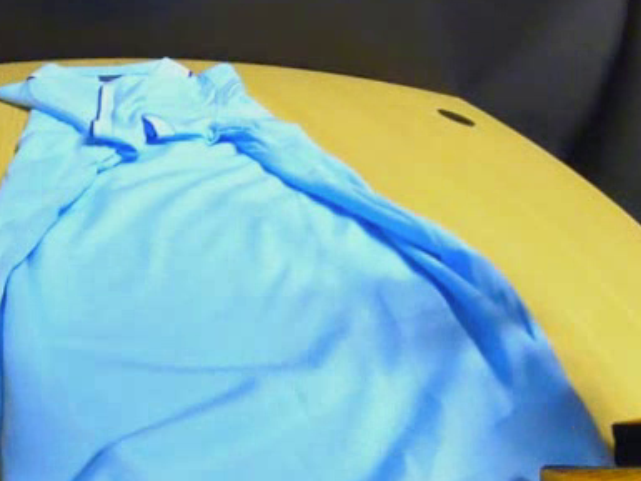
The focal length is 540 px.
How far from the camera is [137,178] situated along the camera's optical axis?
1.015 ft

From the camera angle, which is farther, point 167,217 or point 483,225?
point 483,225

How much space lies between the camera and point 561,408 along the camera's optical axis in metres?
0.230

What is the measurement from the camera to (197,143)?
14.65 inches

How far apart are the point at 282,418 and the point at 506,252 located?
0.255 metres

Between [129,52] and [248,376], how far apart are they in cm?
55.7

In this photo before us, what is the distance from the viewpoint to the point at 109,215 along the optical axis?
0.268m

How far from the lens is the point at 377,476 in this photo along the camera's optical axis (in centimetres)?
17.4

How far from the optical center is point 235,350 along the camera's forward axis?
0.209 meters

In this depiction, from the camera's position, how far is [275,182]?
0.347 meters

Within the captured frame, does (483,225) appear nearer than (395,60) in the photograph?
Yes

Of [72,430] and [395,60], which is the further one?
[395,60]

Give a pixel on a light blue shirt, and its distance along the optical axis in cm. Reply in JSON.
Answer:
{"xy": [227, 398], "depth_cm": 18.4}

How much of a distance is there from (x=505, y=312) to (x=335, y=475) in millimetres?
146

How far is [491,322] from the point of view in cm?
26.3

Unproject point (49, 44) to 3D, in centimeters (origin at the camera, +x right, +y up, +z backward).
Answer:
(-28.2, 28.4, -54.7)

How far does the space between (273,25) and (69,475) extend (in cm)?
65.0

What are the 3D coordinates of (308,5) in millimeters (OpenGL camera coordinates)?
(20, 346, -642)
